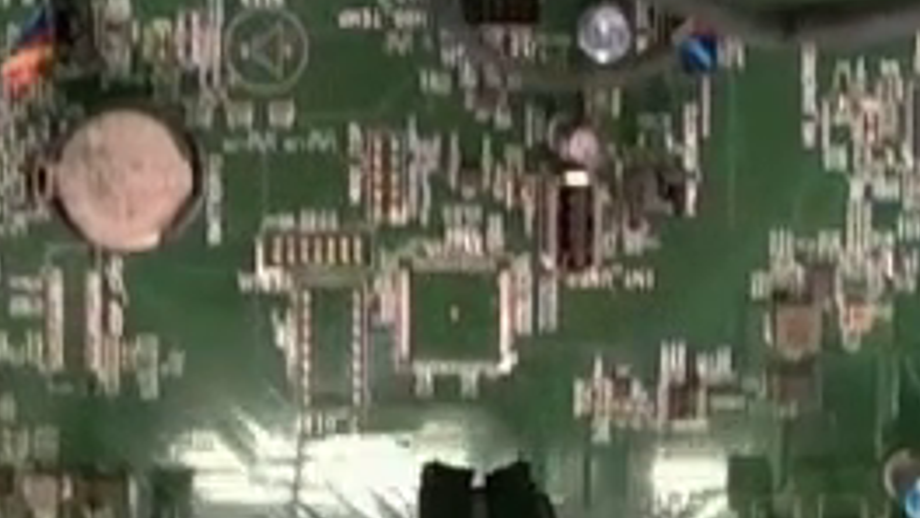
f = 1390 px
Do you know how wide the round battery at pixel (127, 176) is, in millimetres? 21
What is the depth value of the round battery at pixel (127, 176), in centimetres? 20.3
